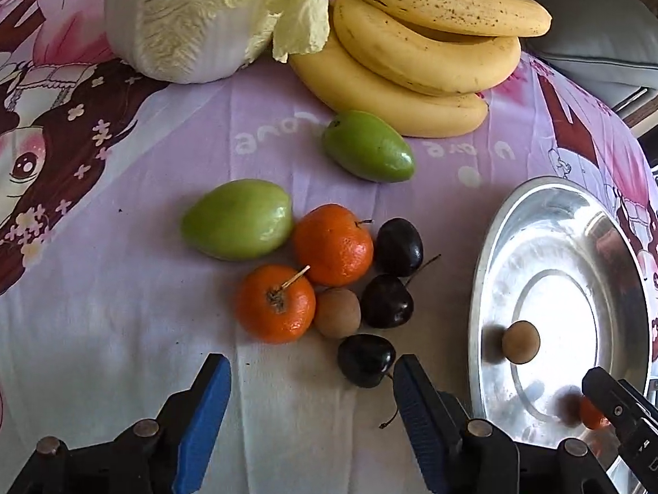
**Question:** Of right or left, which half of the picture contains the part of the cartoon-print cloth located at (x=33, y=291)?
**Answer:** Left

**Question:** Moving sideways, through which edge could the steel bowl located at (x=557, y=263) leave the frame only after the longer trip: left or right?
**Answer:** Left

